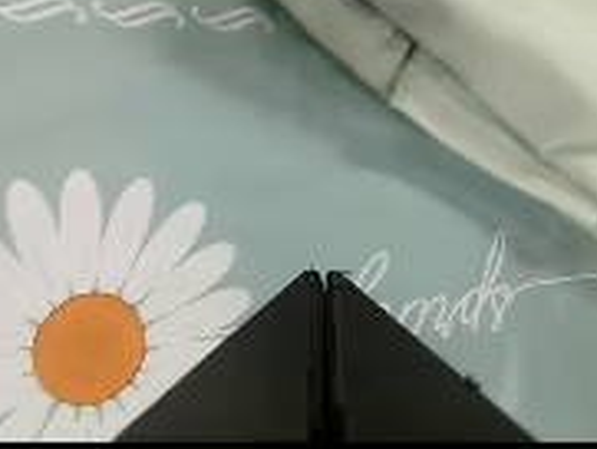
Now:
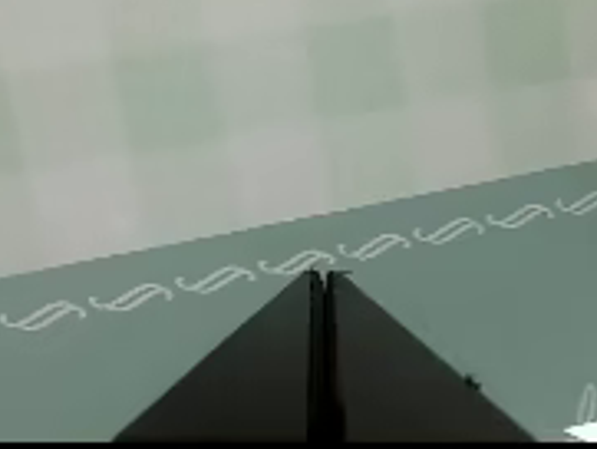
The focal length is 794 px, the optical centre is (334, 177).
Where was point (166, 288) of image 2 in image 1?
[82, 7]
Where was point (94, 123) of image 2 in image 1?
out of view
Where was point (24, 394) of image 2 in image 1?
out of view
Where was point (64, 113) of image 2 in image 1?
out of view
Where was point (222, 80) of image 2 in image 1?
out of view
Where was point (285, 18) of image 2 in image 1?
out of view
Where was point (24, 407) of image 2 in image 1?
out of view
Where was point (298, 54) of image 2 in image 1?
out of view
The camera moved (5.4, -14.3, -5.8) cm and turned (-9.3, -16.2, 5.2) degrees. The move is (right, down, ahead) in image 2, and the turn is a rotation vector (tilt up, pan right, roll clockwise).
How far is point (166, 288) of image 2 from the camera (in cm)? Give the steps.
In image 1: (82, 7)
Lens distortion: small
With the camera's turn undone = (82, 7) rotated by (9.3, 16.2, -5.2) degrees = (289, -108)
Shift in y = -108 − 288 = -396 px
Pixels from centre = -108 − 177 = -285 px
Depth = (focal length × move down − pixels from centre × move ahead) / shift = (794 × (-14.3) − (-285) × (-5.8)) / (-396) = (-11354.2 − 1653) / (-396) = -13007.2 / (-396) = 32.8 cm
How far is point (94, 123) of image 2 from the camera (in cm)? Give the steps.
In image 1: out of view, so can't triangulate
Depth by eye ≈ 31.2 cm
